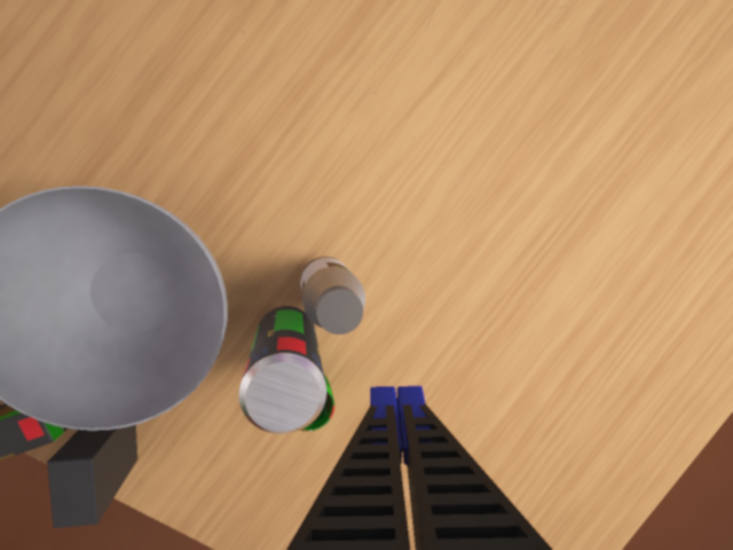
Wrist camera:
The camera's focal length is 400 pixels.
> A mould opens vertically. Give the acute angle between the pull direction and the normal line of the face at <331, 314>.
0 degrees.
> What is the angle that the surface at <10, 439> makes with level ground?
0 degrees.
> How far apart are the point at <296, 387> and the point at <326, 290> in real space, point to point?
63 millimetres.
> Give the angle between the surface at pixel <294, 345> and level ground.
90 degrees.
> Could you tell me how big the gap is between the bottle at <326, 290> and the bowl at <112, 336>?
55 millimetres.
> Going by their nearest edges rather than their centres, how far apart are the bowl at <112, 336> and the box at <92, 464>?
18 millimetres.
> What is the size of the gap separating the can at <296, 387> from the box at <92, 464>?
122 millimetres.
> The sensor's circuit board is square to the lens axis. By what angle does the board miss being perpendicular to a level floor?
76 degrees.
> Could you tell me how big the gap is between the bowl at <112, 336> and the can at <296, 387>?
21 millimetres.
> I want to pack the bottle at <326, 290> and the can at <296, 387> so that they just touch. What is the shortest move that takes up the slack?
11 millimetres.
